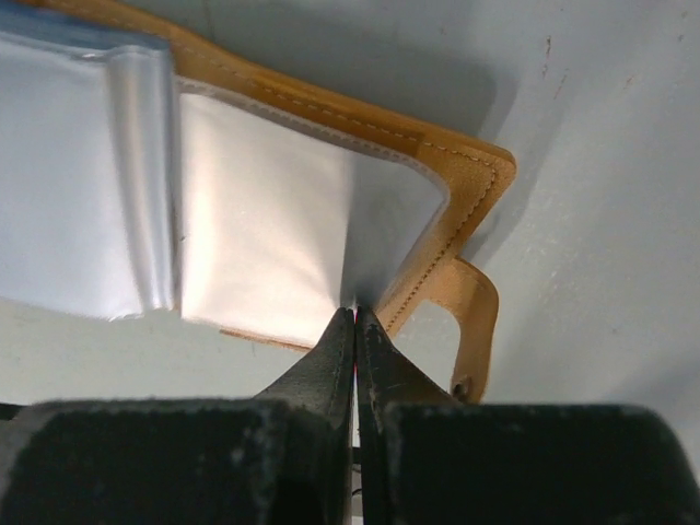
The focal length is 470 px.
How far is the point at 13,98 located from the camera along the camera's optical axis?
0.310 feet

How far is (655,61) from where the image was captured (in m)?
0.090

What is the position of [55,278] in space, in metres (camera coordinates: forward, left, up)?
(0.136, 0.085, -0.005)

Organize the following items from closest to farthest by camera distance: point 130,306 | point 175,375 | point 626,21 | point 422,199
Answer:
point 626,21 < point 422,199 < point 130,306 < point 175,375

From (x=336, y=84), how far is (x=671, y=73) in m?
0.067

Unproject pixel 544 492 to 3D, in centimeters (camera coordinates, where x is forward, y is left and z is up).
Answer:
(3.1, -1.3, -1.5)

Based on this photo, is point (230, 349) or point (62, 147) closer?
point (62, 147)

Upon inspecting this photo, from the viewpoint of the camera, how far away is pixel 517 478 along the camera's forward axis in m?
0.031

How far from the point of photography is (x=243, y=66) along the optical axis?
9.6 centimetres

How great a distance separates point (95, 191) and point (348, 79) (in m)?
0.065

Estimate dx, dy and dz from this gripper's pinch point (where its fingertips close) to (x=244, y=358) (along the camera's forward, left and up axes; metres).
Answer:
(0.048, 0.046, -0.022)

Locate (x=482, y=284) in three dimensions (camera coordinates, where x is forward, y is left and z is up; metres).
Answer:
(0.142, -0.040, -0.007)

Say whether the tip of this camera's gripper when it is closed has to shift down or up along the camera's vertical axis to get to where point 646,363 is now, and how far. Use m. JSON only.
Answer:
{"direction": "down", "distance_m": 0.020}

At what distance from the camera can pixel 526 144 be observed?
0.352 ft

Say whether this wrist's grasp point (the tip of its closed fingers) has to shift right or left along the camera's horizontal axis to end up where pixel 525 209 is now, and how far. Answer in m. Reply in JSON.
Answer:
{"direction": "right", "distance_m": 0.044}

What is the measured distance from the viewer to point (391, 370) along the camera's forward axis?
95mm

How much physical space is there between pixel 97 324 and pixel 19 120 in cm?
10.9

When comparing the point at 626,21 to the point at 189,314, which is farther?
the point at 189,314

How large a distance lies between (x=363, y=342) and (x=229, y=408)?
0.079m

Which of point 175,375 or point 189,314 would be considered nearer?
point 189,314

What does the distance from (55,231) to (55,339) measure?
0.335 feet

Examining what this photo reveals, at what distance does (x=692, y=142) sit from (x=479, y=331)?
77mm

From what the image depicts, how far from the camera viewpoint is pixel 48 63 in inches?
3.49

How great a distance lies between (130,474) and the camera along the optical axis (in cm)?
3.2

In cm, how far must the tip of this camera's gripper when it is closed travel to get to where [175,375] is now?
11.2

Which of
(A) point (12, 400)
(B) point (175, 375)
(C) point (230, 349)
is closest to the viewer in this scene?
(C) point (230, 349)

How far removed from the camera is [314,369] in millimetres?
96
